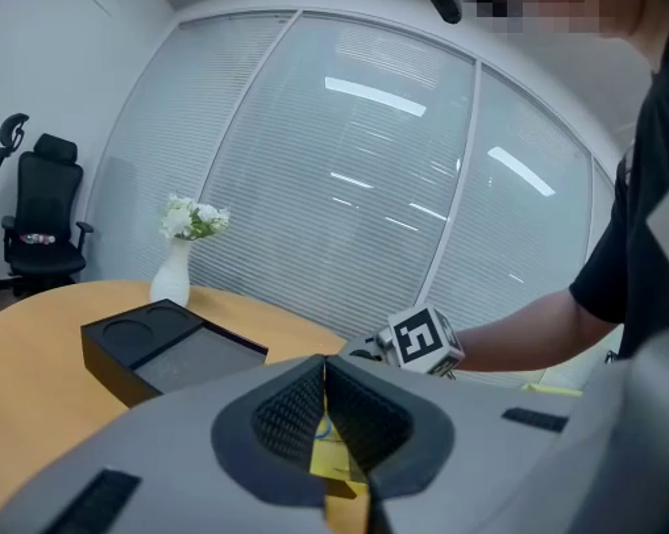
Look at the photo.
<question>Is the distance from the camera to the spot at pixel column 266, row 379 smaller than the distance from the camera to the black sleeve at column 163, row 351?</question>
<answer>Yes</answer>
